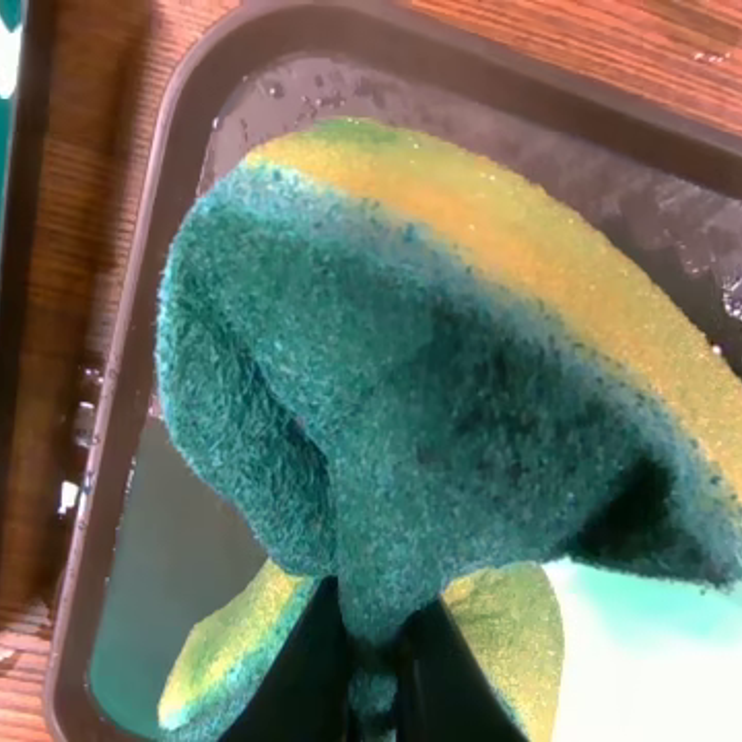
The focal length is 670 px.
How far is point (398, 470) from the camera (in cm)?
8.0
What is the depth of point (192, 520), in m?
0.24
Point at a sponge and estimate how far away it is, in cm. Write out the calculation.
Location: (458, 409)
Edges: (221, 180), (606, 565)
Size in pixels = sqrt((606 - 221)**2 + (565 - 180)**2) = 544 px
Physical size ~ 6.9 cm
Depth = focal length * physical size / size in pixels = 670 * 6.9 / 544 = 8.5 cm
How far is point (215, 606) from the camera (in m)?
0.26
